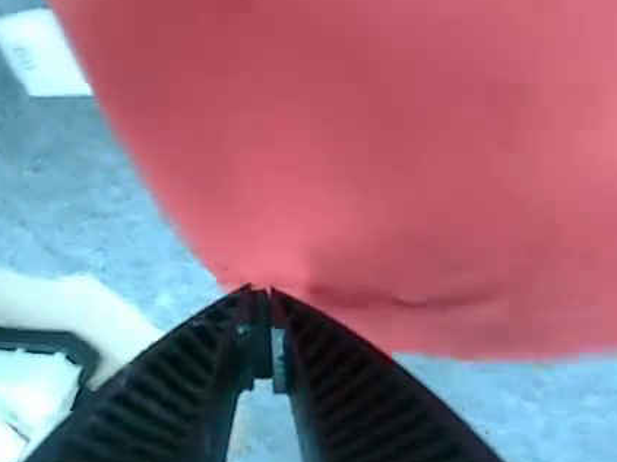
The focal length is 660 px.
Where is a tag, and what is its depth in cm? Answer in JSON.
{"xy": [31, 40], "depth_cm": 14.1}
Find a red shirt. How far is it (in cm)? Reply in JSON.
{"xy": [470, 110], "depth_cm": 13.3}
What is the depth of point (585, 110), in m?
0.128
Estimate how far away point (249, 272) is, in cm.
17.9
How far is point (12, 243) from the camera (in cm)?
18.8
